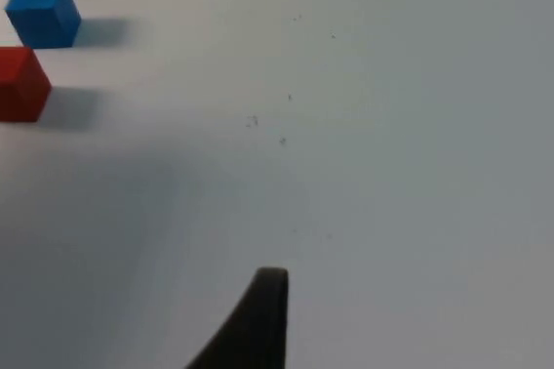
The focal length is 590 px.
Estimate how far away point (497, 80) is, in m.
0.561
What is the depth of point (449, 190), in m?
0.479
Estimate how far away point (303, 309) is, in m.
0.418
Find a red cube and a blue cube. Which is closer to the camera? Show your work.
Red cube: at (24, 83), depth ≈ 53.7 cm
Blue cube: at (42, 12), depth ≈ 59.2 cm
Compare the depths: 53.7 < 59.2
Closer: red cube
